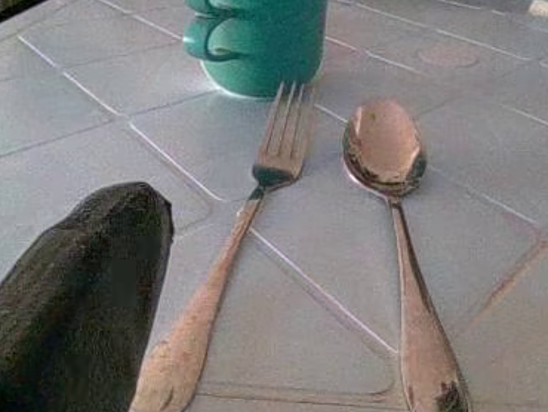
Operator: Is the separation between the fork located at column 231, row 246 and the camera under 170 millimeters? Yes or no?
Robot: No
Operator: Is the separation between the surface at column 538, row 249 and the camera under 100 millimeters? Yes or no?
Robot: No
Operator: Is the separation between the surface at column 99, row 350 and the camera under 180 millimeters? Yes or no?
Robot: Yes
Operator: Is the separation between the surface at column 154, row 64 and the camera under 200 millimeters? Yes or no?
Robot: No
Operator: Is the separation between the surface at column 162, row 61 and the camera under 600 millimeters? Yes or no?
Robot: Yes
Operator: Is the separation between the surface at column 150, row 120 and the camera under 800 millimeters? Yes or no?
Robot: Yes
